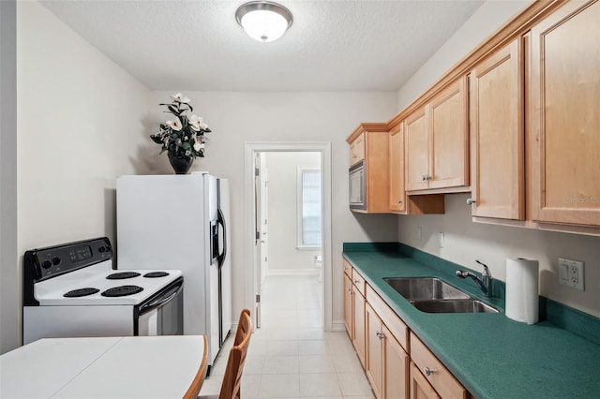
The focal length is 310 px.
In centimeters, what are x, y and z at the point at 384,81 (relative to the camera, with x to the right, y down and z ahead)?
(84, -117, 307)

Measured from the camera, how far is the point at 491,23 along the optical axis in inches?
69.6

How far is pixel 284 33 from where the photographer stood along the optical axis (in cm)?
212

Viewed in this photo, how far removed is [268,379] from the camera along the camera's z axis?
7.97ft

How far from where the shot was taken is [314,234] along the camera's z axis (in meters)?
5.72

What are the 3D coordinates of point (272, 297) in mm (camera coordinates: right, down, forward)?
(-404, 1430, 4496)

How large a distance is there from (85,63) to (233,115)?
135 centimetres

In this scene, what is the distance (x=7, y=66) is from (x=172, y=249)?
1493 mm

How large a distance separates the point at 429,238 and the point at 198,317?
201cm

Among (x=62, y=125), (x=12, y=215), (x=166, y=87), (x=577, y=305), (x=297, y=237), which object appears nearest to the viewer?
(x=577, y=305)

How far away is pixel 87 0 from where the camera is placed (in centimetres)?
183

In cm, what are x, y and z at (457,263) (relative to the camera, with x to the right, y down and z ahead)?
(111, 45, 215)

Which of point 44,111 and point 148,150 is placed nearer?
point 44,111

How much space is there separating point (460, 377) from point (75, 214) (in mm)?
2422

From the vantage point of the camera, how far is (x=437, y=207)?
232 cm

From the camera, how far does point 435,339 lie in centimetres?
118

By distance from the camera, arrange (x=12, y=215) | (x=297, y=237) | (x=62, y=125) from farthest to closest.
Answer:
(x=297, y=237)
(x=62, y=125)
(x=12, y=215)

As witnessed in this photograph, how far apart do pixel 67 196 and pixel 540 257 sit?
277 cm

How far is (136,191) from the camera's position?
2490 mm

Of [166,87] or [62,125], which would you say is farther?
[166,87]

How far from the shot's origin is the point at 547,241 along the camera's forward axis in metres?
1.40

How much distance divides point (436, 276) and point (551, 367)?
3.99 feet

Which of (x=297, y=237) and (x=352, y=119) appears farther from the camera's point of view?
(x=297, y=237)
